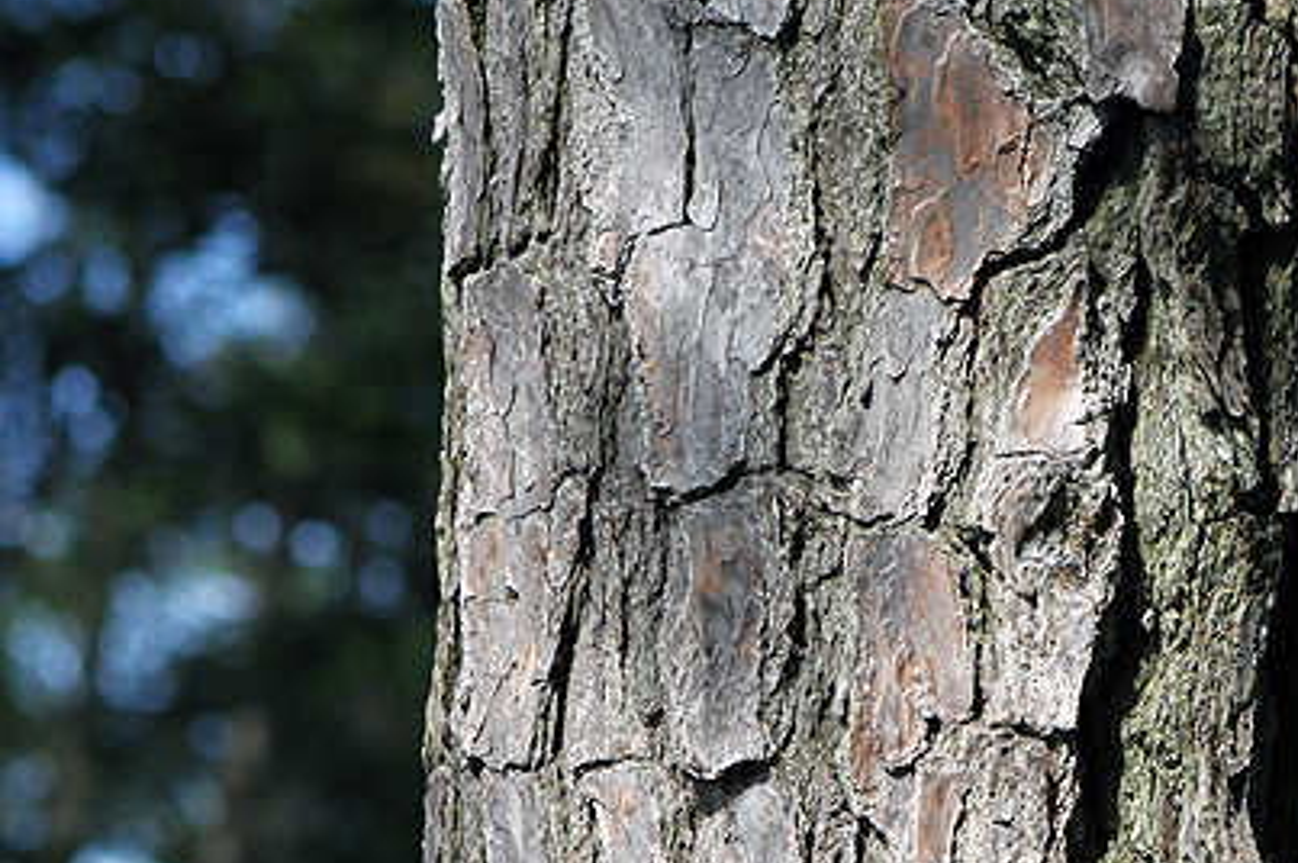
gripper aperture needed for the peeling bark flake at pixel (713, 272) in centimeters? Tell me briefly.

Close to 5.0cm.

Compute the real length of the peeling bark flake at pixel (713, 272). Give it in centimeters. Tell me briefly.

Maybe 14.6cm.

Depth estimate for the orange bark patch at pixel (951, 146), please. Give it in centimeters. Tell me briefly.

Roughly 98.3cm from the viewpoint.

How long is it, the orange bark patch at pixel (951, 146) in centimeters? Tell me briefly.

close to 9.2cm

